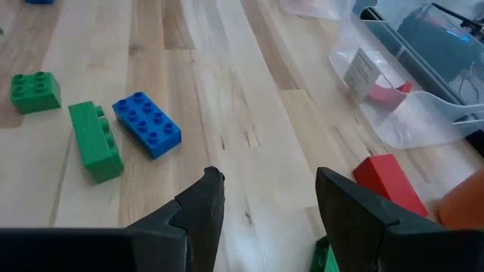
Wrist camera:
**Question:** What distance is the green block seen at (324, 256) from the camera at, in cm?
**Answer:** 18.2cm

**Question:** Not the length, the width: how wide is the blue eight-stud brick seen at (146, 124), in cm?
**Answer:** 3.4cm

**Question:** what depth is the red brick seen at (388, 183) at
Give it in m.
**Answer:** 0.215m

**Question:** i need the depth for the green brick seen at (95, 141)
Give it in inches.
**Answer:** 7.6in

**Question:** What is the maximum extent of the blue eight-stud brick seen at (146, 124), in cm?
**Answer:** 6.5cm

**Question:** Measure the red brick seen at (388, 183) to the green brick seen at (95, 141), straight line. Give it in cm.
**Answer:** 24.9cm

